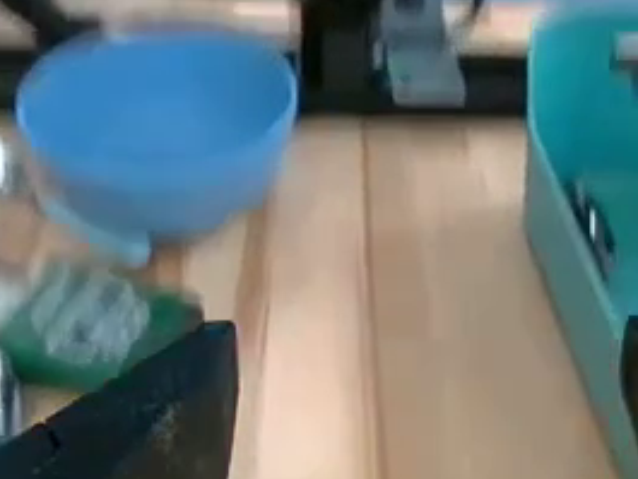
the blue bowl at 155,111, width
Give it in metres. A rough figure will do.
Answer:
~0.13 m.
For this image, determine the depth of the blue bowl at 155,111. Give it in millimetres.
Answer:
~486 mm.
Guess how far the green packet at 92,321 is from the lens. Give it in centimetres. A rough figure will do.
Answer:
~36 cm.
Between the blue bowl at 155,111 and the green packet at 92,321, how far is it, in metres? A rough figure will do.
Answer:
~0.17 m.
